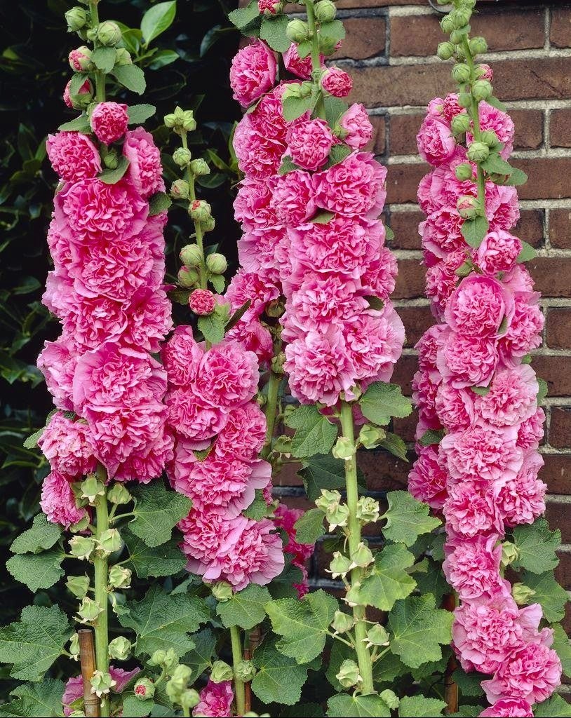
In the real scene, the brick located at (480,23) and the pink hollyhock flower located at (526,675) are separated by 0.93m, point to point.
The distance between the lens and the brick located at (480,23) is 1.90m.
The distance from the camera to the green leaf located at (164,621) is 1.56m.
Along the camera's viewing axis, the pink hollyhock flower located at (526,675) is 1.52m out.
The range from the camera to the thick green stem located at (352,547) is 1.52m.
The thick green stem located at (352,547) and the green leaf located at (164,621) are 0.24m apart.
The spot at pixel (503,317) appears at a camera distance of 1.53m.
